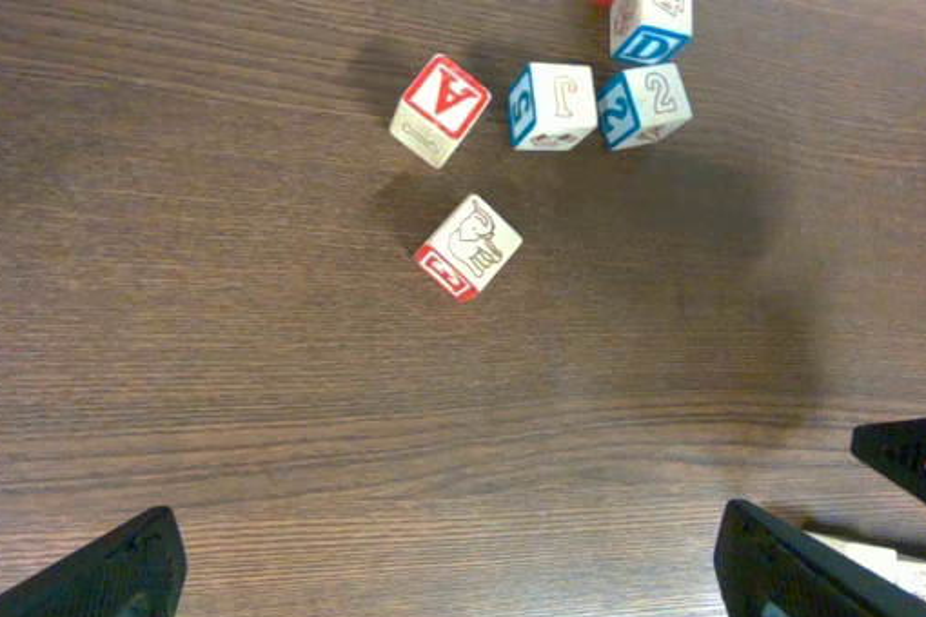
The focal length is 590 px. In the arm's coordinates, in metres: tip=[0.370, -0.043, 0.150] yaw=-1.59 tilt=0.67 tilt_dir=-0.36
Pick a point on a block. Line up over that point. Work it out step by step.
Block: at (445, 98)
Where the gripper would land: (353, 467)
Gap right in the image ≈ 0.029 m
Gap up in the image ≈ 0.155 m
Image right, in the arm's axes = (cos(yaw), sin(yaw)) = (cos(-1.59), sin(-1.59)) = (-0.019, -1.000)
Image up, in the arm's axes = (-sin(yaw), cos(yaw)) = (1.000, -0.019)
Move = gap right · image right + gap up · image up = 0.029 · (-0.019, -1.000) + 0.155 · (1.000, -0.019) = (0.154, -0.032) m
Target = tip + move = (0.370, -0.043) + (0.154, -0.032) = (0.524, -0.075) m
Distance to move = √(0.154² + (-0.032)²) = 0.157 m
Already lined up (within 0.02 m)? 0.157 ≥ 0.02, so no
